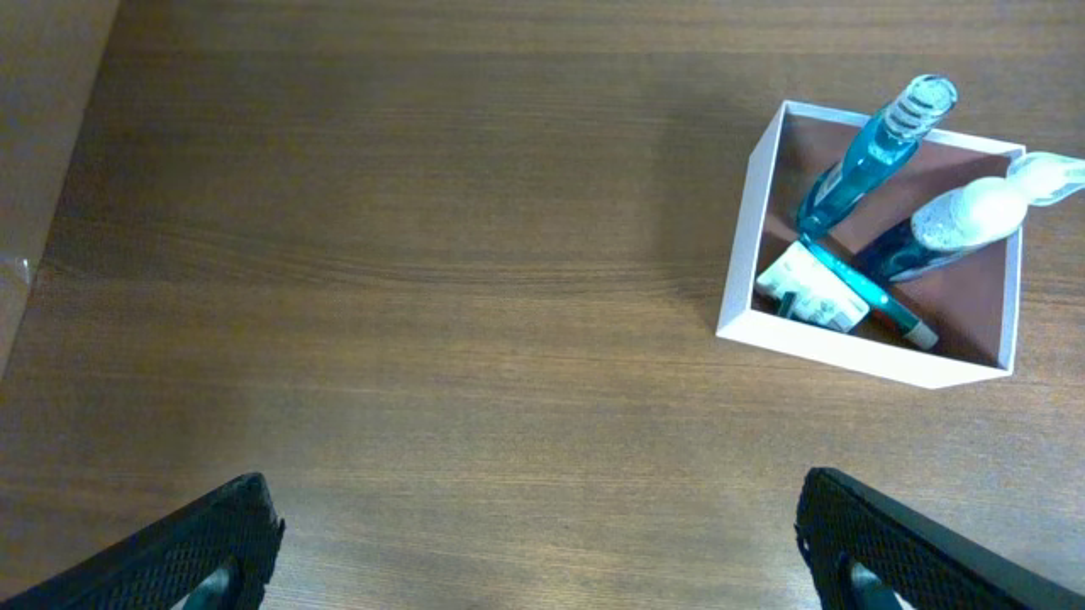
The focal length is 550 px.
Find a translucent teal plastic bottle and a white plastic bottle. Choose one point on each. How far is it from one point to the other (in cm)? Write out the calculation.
Translucent teal plastic bottle: at (884, 146), depth ~ 39.7 cm
White plastic bottle: at (973, 214), depth ~ 39.0 cm
Gap across the image ~ 7.9 cm
Depth gap = 39.7 - 39.0 = 0.7 cm
Total distance = sqrt(gap across the image**2 + depth gap**2) = sqrt(7.9**2 + 0.7**2) = 7.9 cm
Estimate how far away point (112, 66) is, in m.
0.625
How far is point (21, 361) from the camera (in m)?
0.535
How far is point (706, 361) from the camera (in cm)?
49.9
